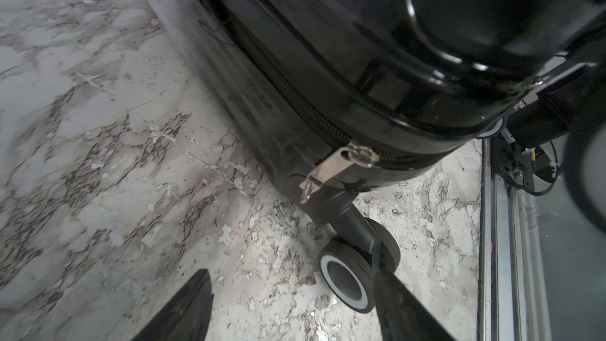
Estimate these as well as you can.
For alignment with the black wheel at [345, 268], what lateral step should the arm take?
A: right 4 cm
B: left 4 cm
A: right 4 cm
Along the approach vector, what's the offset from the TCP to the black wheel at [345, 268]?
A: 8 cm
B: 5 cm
B: 5 cm
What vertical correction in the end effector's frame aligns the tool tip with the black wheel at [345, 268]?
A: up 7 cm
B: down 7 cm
B: down 7 cm
